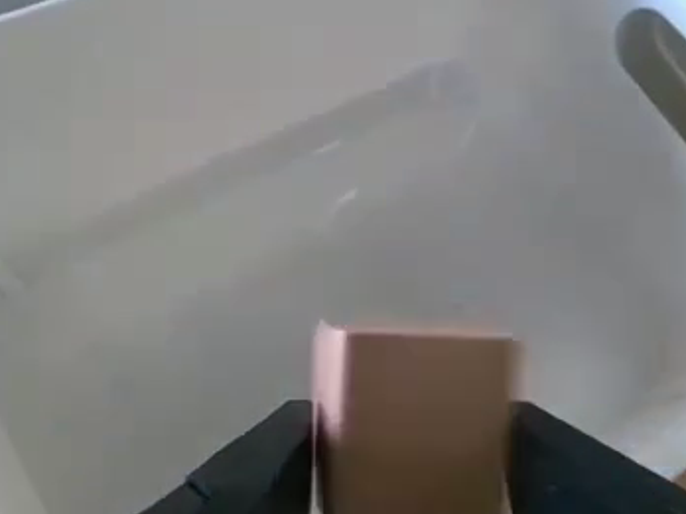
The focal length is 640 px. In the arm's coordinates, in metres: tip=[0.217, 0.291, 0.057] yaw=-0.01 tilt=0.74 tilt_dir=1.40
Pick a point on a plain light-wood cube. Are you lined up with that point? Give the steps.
Plain light-wood cube: pixel (412, 446)
Spot straight below the gripper: (418, 433)
Gap right in the image ≈ -0.005 m
Gap up in the image ≈ -0.005 m
Image right, in the arm's axes = (cos(yaw), sin(yaw)) = (cos(-0.01), sin(-0.01)) = (1.000, -0.010)
Image up, in the arm's axes = (-sin(yaw), cos(yaw)) = (0.010, 1.000)
Move = gap right × image right + gap up × image up = -0.005 × (1.000, -0.010) + (-0.005) × (0.010, 1.000) = (-0.005, -0.005) m
Target = tip + move = (0.217, 0.291) + (-0.005, -0.005) = (0.212, 0.286) m
Distance to move = √((-0.005)² + (-0.005)²) = 0.007 m
Lined up (within 0.02 m)? 0.007 < 0.02, so yes
